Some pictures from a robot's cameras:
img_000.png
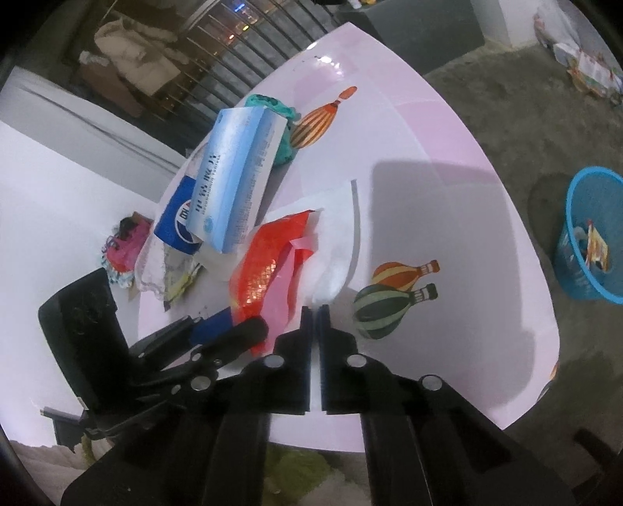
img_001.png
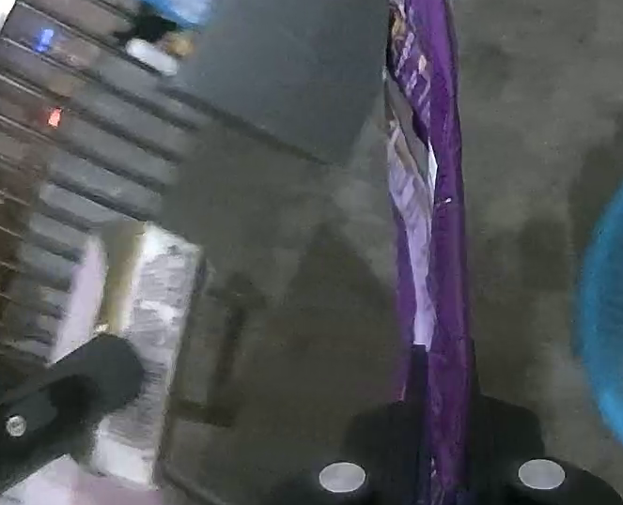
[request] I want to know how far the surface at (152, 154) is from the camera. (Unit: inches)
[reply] 98.2 in
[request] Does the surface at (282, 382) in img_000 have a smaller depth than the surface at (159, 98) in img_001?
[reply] yes
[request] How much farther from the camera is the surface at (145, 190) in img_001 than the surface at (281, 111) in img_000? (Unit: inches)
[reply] 91.0 in
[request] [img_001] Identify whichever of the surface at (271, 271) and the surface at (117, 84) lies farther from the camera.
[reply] the surface at (117, 84)
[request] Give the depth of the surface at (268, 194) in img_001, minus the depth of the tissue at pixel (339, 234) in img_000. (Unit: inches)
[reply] 53.2 in
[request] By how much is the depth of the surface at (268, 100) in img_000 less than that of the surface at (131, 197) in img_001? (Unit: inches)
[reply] 90.5 in
